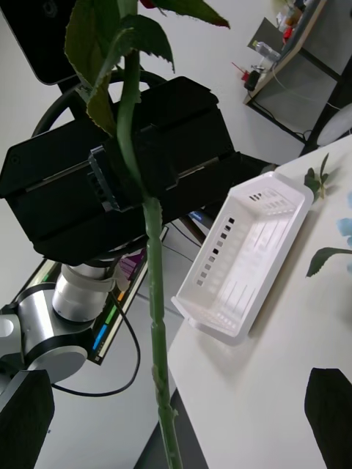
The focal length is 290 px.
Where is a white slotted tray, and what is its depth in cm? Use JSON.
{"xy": [256, 229], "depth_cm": 80.1}
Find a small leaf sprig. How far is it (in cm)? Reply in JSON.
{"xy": [317, 185], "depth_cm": 63.4}
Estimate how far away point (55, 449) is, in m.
2.304
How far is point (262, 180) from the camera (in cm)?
64.5
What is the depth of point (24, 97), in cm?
209.3
